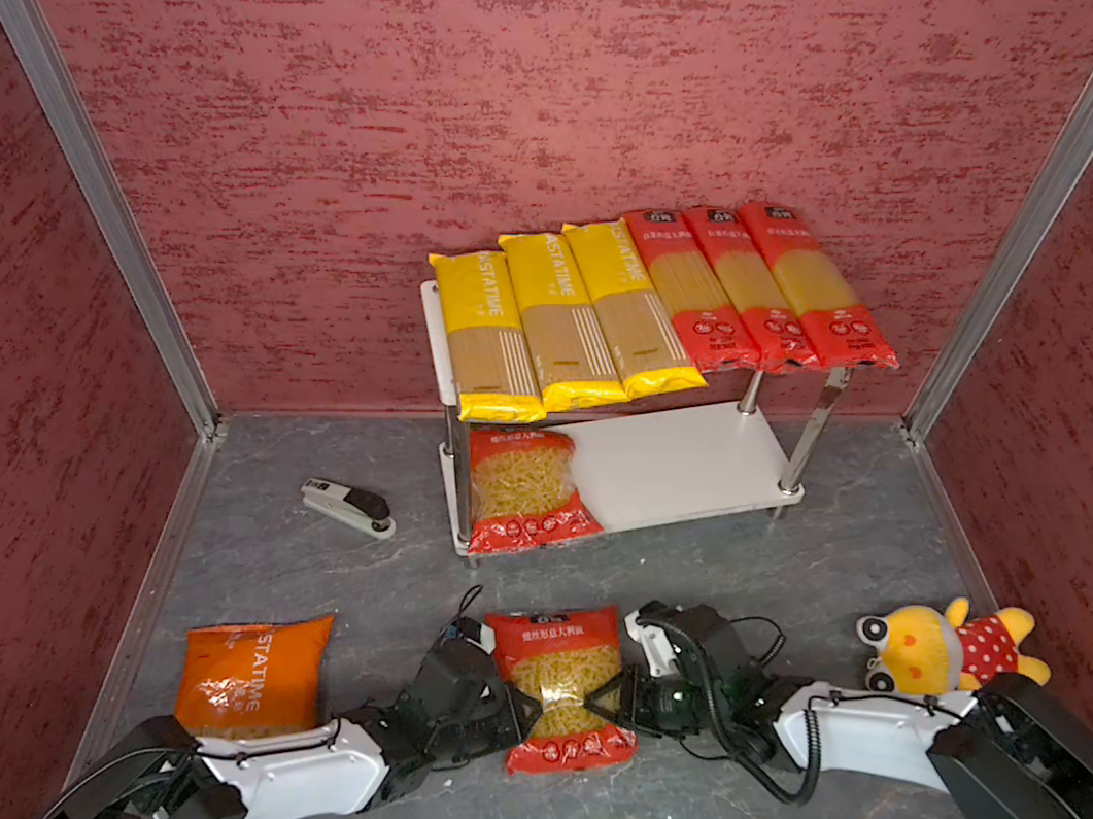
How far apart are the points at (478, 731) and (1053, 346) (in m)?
0.872
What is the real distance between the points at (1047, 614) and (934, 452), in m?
0.365
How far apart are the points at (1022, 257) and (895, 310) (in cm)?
16.5
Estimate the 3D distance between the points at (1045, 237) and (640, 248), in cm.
55.2
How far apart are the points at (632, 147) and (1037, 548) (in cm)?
74.2
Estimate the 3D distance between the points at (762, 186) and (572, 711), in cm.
69.5
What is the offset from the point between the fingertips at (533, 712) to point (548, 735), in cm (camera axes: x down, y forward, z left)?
1.6, -3.3, -1.8
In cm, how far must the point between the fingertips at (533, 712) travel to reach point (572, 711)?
4.7
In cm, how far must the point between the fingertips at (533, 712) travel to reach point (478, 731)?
13.4
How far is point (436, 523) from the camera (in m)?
1.094
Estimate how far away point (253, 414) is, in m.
1.246
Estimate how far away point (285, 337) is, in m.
1.142
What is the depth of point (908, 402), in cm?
124.9
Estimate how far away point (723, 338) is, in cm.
78.1
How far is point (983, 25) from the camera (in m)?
0.812
